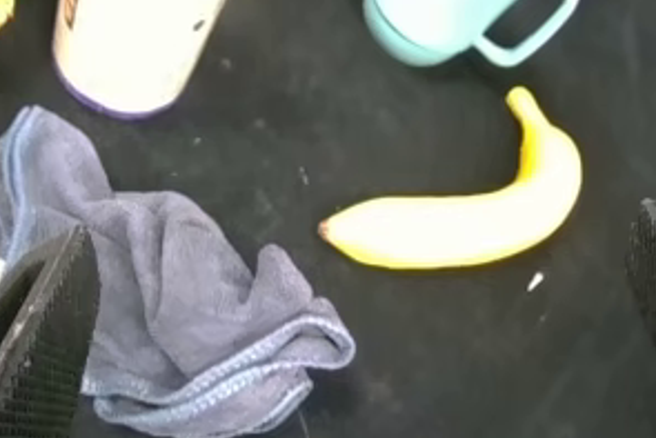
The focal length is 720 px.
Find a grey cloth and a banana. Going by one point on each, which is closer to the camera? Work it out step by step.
Grey cloth: pixel (216, 332), depth: about 25.4 cm
Banana: pixel (399, 232), depth: about 34.5 cm
Depths: 25.4 < 34.5
Answer: grey cloth
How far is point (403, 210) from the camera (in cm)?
34.8
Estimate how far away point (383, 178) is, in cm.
38.4
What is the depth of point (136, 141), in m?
0.33
